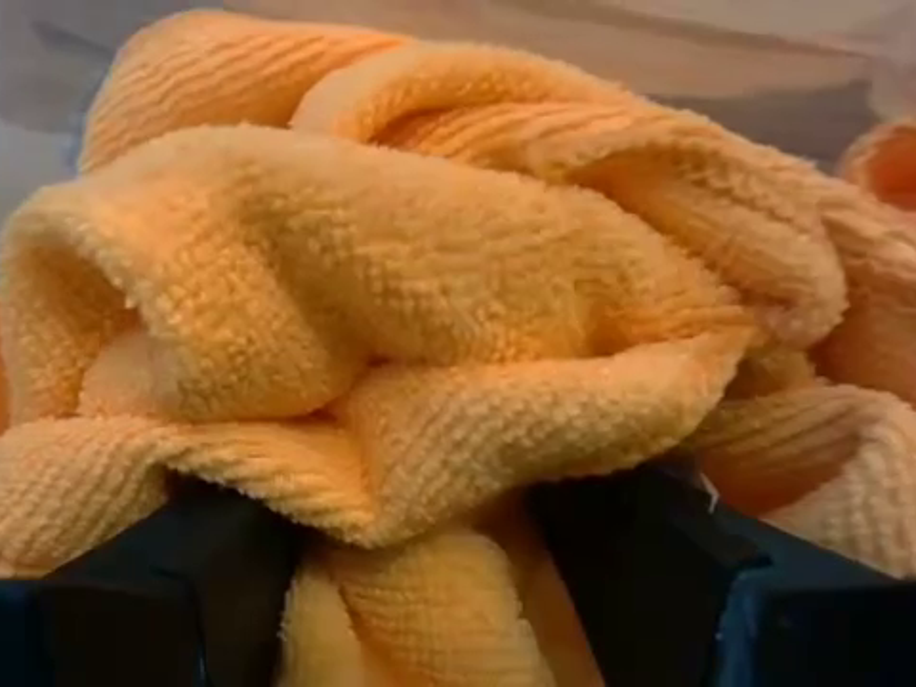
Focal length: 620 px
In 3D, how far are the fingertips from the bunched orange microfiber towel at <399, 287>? Approximately 1.8 in.
